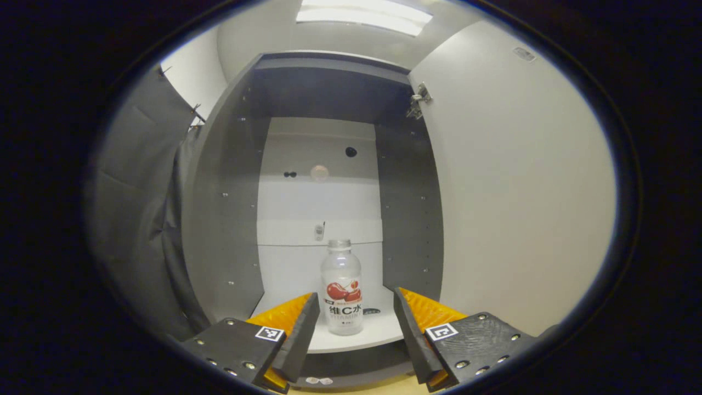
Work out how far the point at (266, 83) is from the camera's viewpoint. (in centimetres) 32.3cm
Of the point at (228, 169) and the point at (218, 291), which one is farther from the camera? the point at (228, 169)
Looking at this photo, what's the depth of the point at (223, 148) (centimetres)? 22.6cm
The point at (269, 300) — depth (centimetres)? 37.4cm
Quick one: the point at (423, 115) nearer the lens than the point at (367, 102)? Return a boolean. true
